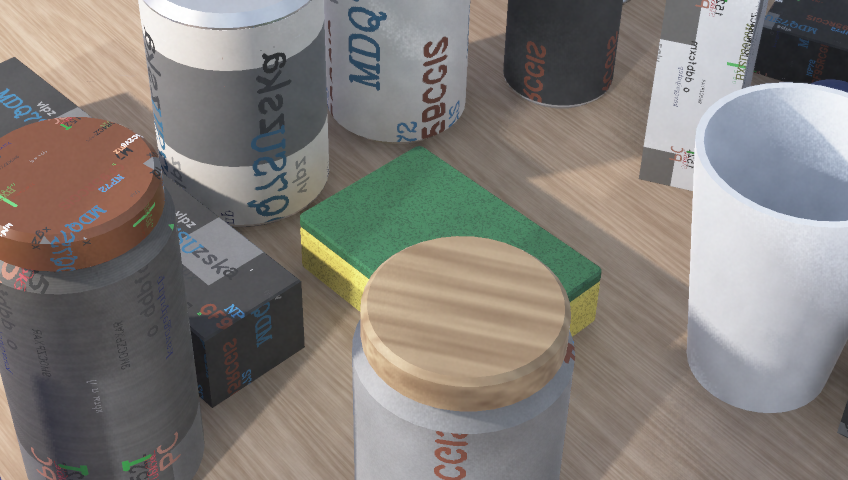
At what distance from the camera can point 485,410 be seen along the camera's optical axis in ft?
1.461

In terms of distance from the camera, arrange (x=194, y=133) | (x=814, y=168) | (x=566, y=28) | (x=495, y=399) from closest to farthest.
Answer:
1. (x=495, y=399)
2. (x=814, y=168)
3. (x=194, y=133)
4. (x=566, y=28)

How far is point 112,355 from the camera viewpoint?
46.2cm

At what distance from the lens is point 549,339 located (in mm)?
446

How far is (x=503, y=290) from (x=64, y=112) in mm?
257

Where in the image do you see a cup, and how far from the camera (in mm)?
(765,257), 503 mm

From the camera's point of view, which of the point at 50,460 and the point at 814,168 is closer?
the point at 50,460

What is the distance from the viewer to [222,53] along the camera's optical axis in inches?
22.46

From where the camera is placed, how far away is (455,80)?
66.6cm

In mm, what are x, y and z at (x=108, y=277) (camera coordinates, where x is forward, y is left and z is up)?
(443, 95, -11)

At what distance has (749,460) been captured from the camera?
1.800 ft

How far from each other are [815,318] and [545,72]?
211 millimetres

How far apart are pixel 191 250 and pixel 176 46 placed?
3.13 inches

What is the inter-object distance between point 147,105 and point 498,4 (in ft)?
0.628

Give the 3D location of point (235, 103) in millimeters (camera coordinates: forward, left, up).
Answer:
(587, 75, 54)

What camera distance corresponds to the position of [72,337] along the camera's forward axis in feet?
1.484

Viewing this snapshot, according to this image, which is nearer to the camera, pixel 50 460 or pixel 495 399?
pixel 495 399

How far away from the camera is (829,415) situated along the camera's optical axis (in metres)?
0.566
